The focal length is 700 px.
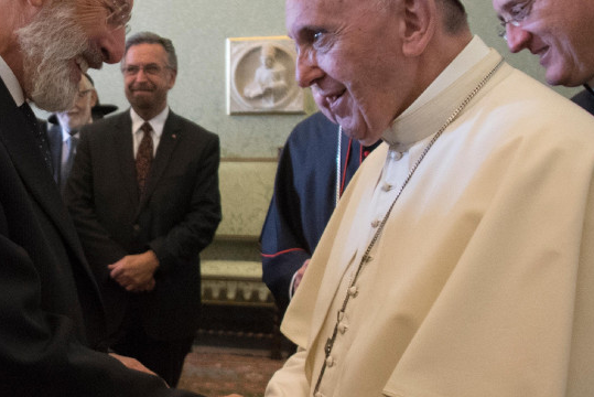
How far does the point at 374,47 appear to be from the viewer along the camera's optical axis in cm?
136

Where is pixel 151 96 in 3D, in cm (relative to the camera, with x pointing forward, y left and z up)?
(380, 81, 56)

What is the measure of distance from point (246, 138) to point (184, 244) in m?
3.21

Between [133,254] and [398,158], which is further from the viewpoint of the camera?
[133,254]

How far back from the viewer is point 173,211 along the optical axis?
3724 millimetres

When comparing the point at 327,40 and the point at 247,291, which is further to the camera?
the point at 247,291

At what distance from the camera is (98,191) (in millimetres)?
3689

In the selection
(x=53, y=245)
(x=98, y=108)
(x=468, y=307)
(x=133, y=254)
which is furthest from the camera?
(x=98, y=108)

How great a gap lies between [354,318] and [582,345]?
439 millimetres

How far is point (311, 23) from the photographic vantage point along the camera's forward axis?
139 cm

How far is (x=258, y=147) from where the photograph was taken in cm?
667

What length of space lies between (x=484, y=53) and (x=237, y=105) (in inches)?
208

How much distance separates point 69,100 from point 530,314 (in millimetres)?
1094

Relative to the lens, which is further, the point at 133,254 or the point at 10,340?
the point at 133,254

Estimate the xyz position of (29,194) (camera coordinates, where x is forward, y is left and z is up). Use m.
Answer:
(1.31, 0.52, 0.01)

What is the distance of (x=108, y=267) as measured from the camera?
341 cm

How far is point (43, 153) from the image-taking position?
1.44m

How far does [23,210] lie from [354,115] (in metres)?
0.69

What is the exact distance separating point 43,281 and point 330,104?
0.69 meters

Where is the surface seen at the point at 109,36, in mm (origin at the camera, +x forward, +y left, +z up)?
(1576, 432, 372)

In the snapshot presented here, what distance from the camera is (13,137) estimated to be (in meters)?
1.31

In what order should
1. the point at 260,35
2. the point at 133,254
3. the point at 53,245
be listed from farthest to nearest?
the point at 260,35 → the point at 133,254 → the point at 53,245

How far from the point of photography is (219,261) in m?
6.28
